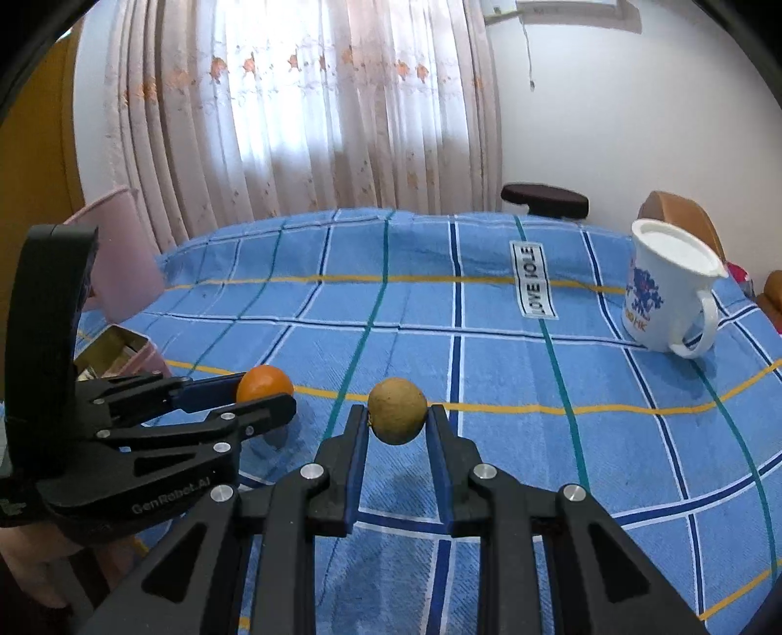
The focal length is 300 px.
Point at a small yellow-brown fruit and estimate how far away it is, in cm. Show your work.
Position in the image: (397, 406)
Edge pixels: (397, 377), (397, 444)
Size in the image = 444 - 377 = 67 px
True size ≈ 2.7 cm
Distance from the camera = focal length * true size / size in the image = 300 * 2.7 / 67 = 12.1 cm
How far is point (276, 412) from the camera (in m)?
0.148
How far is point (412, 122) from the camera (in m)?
1.351
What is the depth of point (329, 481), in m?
0.076
